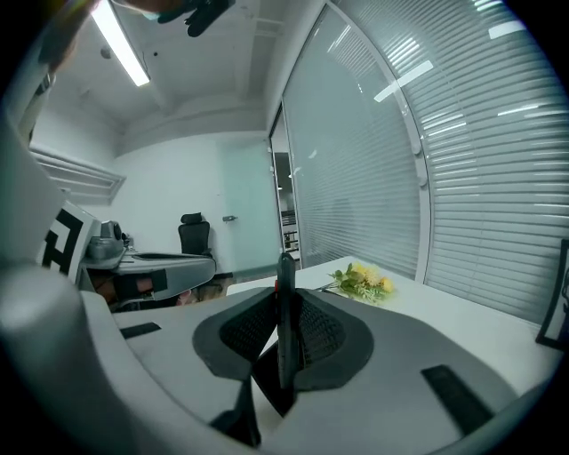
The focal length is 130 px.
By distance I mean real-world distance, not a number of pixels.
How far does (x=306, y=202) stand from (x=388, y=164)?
2.458 feet

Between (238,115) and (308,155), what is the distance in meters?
1.978

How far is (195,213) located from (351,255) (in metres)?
2.091

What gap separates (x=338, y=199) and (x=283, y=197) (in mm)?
1583

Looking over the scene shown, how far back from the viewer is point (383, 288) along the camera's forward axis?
30.1cm

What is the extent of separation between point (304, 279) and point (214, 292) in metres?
1.827

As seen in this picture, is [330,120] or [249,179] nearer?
[330,120]

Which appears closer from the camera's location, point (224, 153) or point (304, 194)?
point (304, 194)

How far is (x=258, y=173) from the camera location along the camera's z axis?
2.068 metres

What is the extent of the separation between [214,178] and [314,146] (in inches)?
66.98

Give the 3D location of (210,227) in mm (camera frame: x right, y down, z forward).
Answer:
(-1194, 55, 1960)

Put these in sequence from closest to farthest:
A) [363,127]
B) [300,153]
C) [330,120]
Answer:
[363,127], [330,120], [300,153]

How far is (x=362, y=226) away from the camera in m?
0.581

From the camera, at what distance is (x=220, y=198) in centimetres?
195.8

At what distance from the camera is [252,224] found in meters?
2.127

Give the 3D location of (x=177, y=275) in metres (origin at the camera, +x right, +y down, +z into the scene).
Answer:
(-0.100, 0.048, 0.100)

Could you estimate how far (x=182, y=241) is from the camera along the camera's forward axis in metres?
1.727

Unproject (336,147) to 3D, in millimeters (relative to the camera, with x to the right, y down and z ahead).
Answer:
(270, -415, 639)

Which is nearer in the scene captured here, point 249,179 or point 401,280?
point 401,280

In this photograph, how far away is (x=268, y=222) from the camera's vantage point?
7.225ft

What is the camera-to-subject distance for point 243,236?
210.8 cm

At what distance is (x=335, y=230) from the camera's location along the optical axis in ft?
2.598

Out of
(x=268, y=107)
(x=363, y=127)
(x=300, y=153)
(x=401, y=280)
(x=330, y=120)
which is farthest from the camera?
(x=268, y=107)
